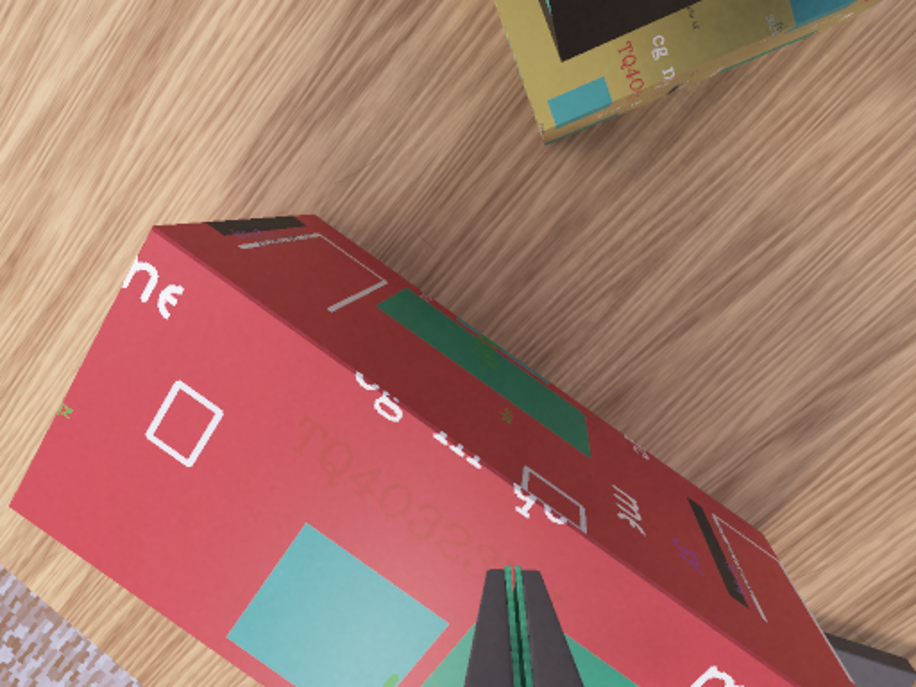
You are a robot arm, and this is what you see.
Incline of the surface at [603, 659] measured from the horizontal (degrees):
0°
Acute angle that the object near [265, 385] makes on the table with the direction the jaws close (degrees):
34°
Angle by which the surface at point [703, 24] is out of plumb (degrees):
90°
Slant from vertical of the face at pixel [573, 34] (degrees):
20°
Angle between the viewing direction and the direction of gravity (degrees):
16°
